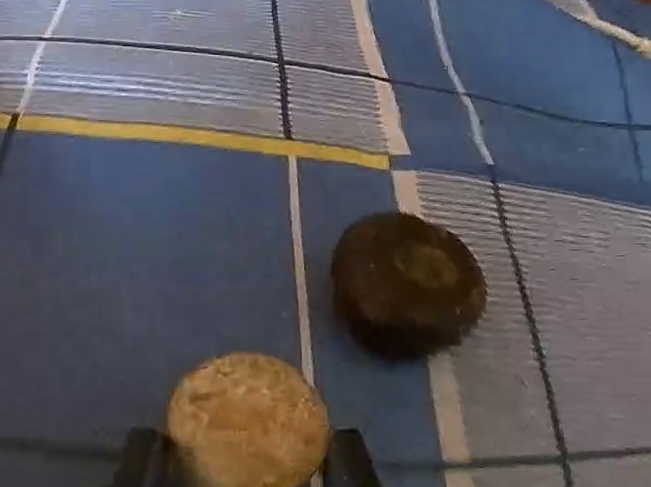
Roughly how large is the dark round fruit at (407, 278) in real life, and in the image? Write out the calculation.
Physical size ≈ 4.1 cm
Edge pixels: (402, 211), (415, 359)
Apparent size = √((415 − 402)² + (359 − 211)²) = 149 px
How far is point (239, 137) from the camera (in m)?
0.200
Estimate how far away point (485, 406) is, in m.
0.159
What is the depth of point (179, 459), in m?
0.111
